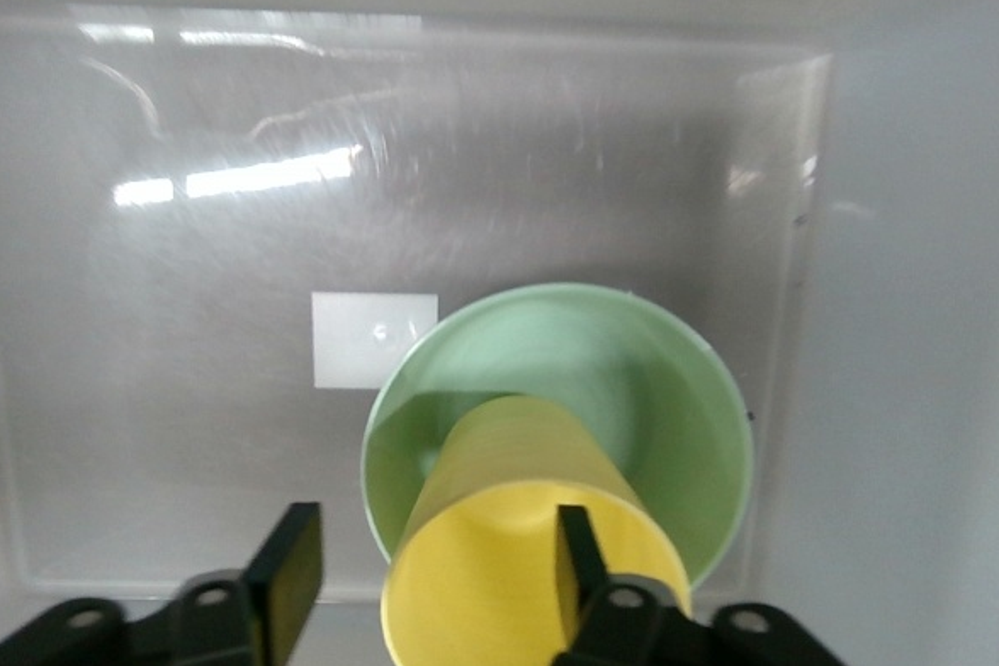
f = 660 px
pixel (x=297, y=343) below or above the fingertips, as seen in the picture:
above
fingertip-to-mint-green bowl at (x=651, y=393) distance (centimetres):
11.1
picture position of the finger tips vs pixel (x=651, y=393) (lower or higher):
lower
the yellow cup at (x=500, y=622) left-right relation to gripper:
right
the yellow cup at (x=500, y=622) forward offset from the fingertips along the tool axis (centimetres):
3.5
